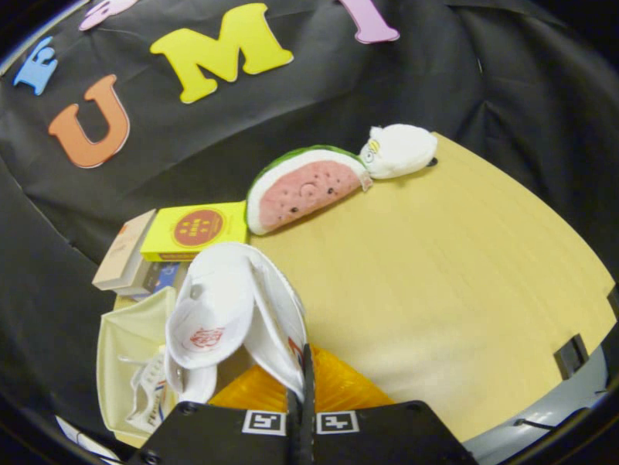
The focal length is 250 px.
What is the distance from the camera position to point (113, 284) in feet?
1.60

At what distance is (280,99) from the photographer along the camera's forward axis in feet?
2.06

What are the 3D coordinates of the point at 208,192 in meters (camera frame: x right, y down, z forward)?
(-0.332, -0.152, 0.763)

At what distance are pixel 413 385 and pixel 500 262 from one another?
259 mm

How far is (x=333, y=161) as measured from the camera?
20.59 inches

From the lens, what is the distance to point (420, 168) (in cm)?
53.4

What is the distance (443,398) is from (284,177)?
1.712ft

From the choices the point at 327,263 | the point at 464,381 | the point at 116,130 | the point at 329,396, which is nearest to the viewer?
the point at 329,396

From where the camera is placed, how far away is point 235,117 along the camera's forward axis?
0.64 m

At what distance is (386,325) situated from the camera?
0.33m

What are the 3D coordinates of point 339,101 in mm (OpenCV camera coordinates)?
(93, -464, 668)

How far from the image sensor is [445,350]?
0.838 feet

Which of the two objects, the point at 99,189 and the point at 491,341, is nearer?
the point at 491,341

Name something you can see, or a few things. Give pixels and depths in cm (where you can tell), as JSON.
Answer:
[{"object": "white shoe", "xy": [239, 316]}, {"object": "open storage box", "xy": [117, 347], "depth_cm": 29.2}]

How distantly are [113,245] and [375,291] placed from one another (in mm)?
751

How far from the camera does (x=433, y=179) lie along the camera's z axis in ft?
1.79

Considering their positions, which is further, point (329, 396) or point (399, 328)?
point (399, 328)

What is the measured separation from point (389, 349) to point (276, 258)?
323 millimetres
